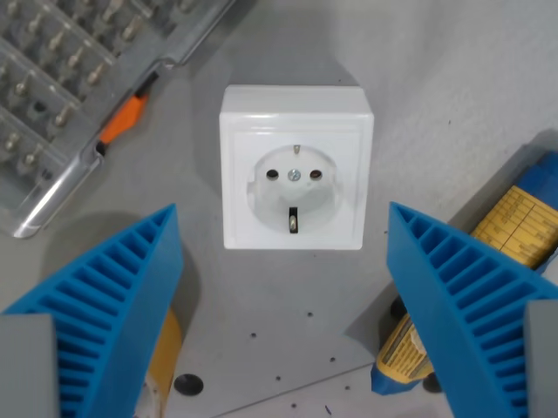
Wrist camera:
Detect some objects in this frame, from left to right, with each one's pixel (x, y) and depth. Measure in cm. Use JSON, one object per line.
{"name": "clear plastic organizer box", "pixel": [67, 67], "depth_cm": 22.4}
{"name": "white power socket", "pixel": [295, 160], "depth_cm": 22.8}

